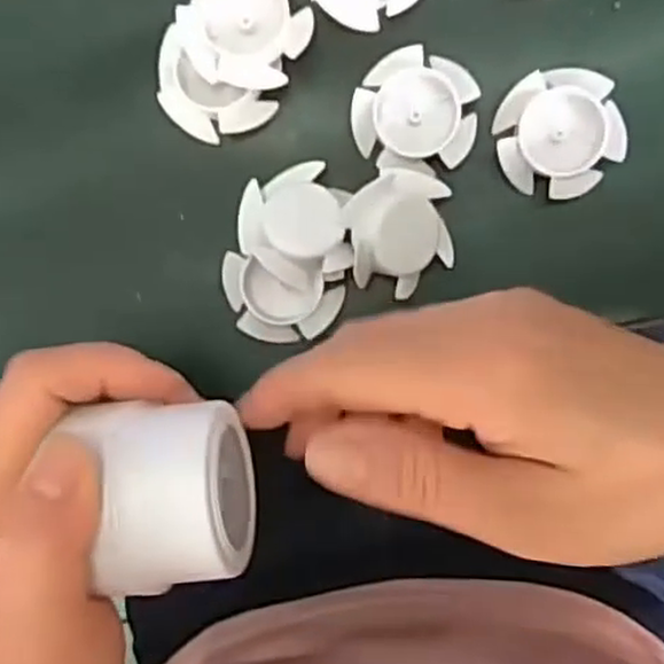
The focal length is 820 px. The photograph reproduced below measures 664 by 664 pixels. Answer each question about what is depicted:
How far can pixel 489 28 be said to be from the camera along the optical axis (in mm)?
276

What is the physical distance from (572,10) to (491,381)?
145mm

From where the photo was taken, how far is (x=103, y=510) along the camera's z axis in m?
0.208

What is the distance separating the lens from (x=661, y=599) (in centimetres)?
47.0

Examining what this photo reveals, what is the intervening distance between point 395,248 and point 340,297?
0.032m

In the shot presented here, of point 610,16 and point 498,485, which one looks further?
point 610,16

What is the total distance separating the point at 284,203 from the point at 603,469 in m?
0.133

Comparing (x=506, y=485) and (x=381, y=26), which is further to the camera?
(x=381, y=26)

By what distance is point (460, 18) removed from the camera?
10.90 inches

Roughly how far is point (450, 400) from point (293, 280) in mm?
86

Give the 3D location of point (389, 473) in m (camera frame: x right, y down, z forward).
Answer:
(0.014, 0.036, 0.206)

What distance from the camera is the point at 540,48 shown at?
0.274m

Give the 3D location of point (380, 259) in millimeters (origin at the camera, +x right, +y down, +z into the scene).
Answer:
(15, -23, 262)

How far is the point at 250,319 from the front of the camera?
0.278 m

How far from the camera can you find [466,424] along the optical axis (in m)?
0.205

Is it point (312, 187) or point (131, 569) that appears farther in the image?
point (312, 187)

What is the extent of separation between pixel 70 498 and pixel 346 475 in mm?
70

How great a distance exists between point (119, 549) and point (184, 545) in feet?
0.056

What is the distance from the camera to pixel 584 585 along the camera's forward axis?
1.468 feet

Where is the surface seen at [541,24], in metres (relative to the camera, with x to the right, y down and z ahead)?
(0.070, -0.102, 0.274)

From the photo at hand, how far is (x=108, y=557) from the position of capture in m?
0.212
